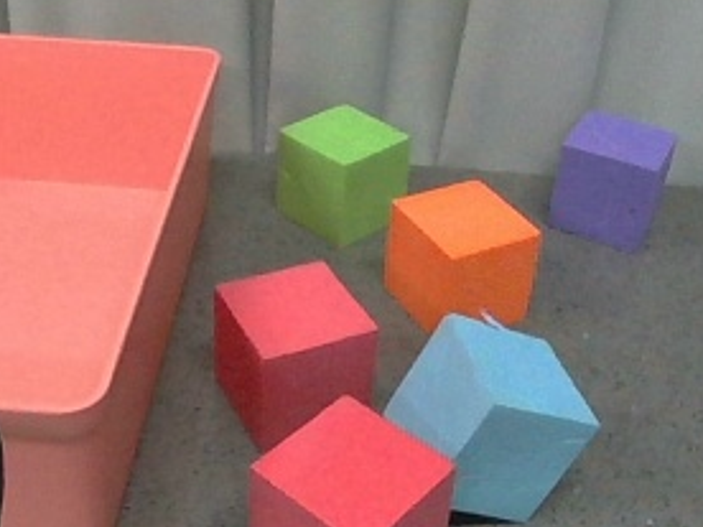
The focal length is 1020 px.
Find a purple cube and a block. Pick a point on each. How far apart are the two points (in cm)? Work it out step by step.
Purple cube: at (617, 161), depth ≈ 62.5 cm
Block: at (352, 492), depth ≈ 39.2 cm
Difference in the image plane ≈ 22.6 cm
Depth difference = 62.5 - 39.2 = 23.3 cm
Straight-line distance = √(difference in the image plane² + depth difference²) = √(22.6² + 23.3²) = 32.5 cm
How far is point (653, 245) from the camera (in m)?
0.659
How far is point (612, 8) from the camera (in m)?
0.678
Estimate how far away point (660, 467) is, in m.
0.494
